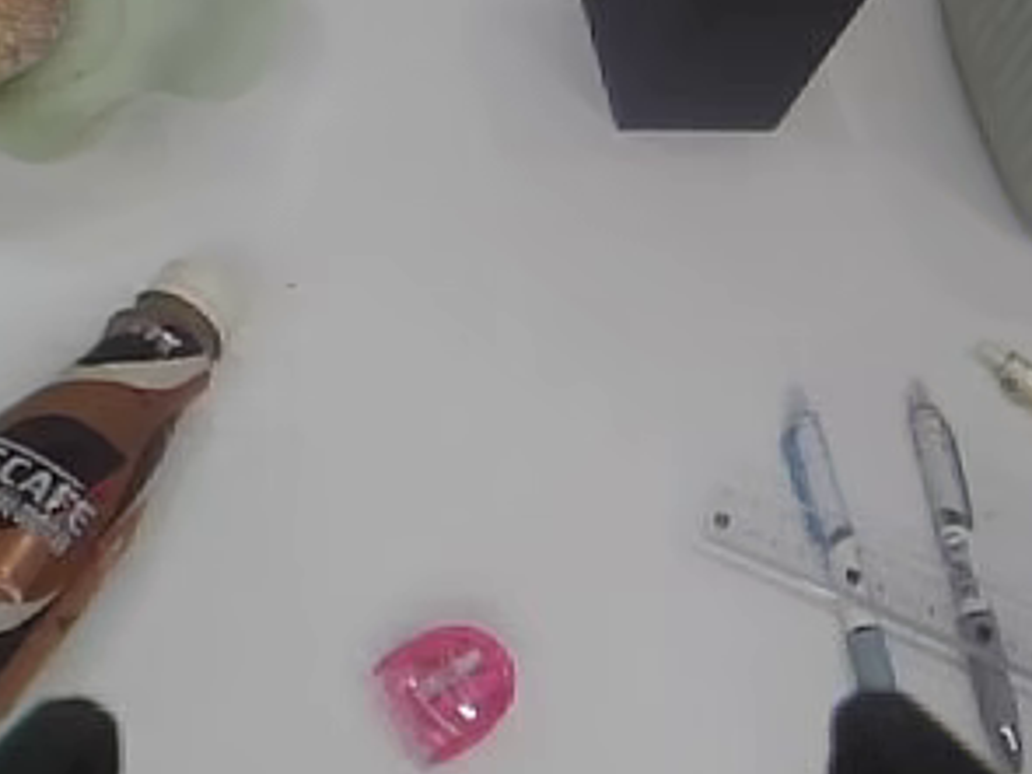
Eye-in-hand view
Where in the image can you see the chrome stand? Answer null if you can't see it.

null

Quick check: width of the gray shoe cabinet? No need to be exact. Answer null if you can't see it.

null

